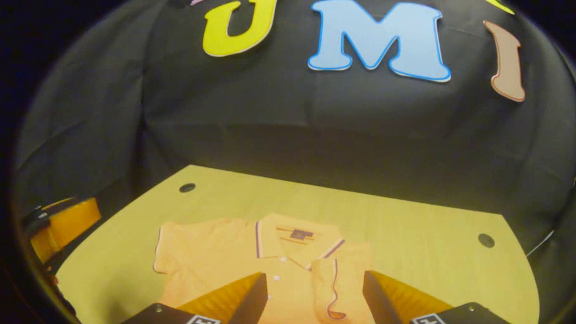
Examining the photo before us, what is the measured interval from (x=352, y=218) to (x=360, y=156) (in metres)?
0.183

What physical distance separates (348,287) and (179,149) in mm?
779

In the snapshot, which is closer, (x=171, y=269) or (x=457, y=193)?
(x=171, y=269)

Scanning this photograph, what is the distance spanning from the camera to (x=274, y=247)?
0.329 meters

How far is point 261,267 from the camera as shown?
29.0 cm

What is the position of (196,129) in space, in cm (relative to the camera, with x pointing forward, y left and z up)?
(66.1, 33.0, 14.2)

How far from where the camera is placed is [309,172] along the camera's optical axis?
22.13 inches

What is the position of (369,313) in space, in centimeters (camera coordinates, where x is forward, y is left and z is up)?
(18.6, -10.7, -23.8)

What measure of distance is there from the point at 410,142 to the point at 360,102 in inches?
6.53

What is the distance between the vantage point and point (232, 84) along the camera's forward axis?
22.06 inches

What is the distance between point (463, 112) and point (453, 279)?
0.433m

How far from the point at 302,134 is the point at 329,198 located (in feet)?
0.666

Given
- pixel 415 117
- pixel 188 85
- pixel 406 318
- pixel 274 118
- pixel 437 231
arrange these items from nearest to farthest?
1. pixel 406 318
2. pixel 437 231
3. pixel 415 117
4. pixel 274 118
5. pixel 188 85

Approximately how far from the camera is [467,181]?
382mm

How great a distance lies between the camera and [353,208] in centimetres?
44.2

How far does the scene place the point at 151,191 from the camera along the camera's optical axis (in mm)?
546

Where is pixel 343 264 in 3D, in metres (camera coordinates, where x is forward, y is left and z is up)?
(0.289, -0.091, -0.196)

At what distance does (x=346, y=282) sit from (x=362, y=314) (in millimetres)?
70

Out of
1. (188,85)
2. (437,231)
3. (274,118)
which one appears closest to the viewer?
(437,231)

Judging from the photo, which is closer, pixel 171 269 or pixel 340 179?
pixel 171 269

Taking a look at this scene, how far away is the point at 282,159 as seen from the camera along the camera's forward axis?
1.896ft

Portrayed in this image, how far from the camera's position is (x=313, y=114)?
50.3cm

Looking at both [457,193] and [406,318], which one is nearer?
[406,318]
